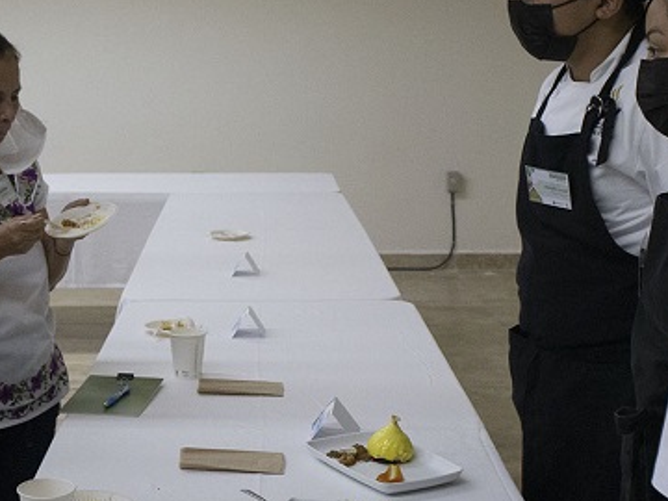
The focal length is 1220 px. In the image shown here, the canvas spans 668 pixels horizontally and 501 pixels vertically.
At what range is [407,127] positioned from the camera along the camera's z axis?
7679mm

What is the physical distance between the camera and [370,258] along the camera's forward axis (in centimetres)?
397

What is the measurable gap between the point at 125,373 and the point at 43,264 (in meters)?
0.30

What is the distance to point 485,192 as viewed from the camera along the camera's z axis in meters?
7.78

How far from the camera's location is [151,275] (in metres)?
3.66

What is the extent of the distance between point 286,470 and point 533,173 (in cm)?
75

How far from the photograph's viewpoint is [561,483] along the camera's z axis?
2332 mm

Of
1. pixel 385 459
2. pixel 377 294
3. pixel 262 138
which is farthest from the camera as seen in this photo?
pixel 262 138

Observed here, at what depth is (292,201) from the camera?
5.17m

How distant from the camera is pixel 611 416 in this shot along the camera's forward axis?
2259mm

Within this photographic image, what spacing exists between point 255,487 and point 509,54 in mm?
5974

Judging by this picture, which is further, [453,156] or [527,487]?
[453,156]

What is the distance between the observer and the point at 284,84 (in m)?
7.58

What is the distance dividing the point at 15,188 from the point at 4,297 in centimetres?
26

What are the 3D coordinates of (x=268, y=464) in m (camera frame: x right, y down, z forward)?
(-0.11, 0.36, 2.04)

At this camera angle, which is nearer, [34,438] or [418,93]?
[34,438]

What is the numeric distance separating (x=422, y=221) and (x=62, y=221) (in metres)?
4.94

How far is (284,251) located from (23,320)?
1692mm

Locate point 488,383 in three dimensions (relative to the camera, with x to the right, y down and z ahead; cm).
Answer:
(65, 56, 531)

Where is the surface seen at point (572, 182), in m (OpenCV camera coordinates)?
(0.42, -0.12, 2.26)

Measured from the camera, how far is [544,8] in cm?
241

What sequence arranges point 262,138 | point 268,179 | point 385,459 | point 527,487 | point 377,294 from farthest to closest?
point 262,138 > point 268,179 > point 377,294 > point 527,487 > point 385,459

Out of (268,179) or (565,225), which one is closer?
(565,225)
